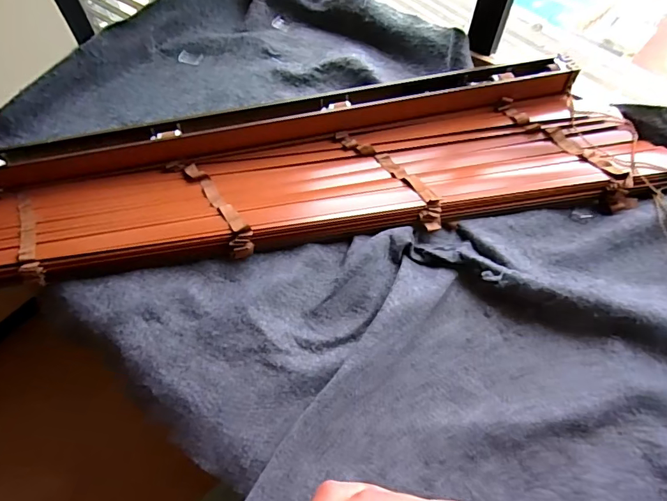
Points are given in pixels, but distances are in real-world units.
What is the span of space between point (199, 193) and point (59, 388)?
1338 mm

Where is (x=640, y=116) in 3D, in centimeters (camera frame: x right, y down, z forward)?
(62.2, -27.1, 89.6)

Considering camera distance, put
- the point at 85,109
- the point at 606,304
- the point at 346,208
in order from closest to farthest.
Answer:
the point at 606,304, the point at 346,208, the point at 85,109

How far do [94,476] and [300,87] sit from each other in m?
1.778

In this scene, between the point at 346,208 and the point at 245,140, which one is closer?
the point at 346,208

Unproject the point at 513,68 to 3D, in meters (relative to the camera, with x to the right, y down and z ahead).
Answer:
(0.383, -0.388, 0.934)

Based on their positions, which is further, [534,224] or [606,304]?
[534,224]

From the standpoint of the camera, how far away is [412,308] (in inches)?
27.52

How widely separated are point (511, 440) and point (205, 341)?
0.483 m

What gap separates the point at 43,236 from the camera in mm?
794

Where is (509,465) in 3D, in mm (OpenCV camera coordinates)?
(242, 296, 603)

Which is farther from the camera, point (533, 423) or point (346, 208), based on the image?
point (346, 208)

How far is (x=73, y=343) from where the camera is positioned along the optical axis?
1.679m

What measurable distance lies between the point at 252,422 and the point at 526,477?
39.0 cm

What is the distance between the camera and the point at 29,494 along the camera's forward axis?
1682mm

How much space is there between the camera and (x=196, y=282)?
77.0cm

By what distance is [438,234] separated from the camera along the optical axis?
81.9 centimetres

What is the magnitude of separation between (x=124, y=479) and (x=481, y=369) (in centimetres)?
179.3

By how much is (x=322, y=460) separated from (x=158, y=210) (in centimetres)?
55.3

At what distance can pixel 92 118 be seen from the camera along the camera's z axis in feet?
3.340

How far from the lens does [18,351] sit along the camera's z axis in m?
1.595

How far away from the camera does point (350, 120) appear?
0.904 meters

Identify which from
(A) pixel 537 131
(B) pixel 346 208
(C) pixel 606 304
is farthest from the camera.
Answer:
(A) pixel 537 131
